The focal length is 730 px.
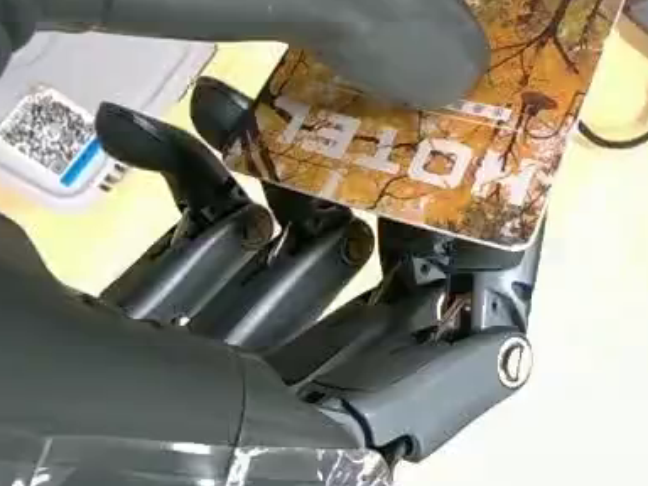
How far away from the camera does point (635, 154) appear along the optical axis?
1.167ft

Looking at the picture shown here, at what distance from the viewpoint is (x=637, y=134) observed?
0.352m

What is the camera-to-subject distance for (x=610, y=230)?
0.360 metres

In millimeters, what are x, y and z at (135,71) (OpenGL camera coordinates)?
(-56, 53, -235)

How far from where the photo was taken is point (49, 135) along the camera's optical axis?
231 mm

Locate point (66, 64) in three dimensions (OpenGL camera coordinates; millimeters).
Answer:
(-73, 53, -228)

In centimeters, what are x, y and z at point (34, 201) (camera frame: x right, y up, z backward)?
(-8.3, 1.3, -23.4)

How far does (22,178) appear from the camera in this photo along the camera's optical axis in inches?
9.09

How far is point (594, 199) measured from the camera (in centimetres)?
35.0

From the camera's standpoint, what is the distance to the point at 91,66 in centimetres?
23.0

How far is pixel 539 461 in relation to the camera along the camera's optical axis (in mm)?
376

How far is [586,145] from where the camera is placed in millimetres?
340
